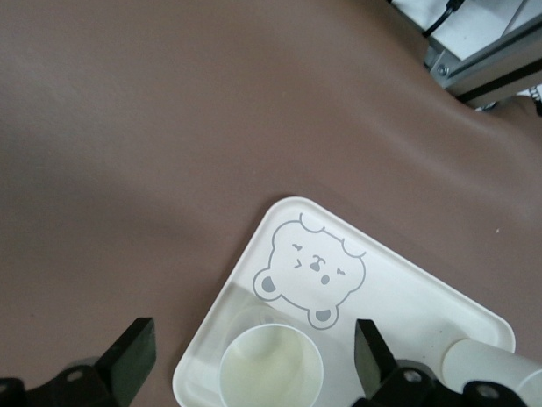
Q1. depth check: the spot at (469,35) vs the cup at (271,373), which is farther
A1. spot at (469,35)

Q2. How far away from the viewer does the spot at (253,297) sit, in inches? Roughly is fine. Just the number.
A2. 13

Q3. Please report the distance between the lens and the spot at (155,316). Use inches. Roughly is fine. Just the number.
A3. 12

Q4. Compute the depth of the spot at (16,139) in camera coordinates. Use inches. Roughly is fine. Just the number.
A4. 12

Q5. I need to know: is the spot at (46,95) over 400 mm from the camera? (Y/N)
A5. N

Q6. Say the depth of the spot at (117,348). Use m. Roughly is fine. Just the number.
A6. 0.12

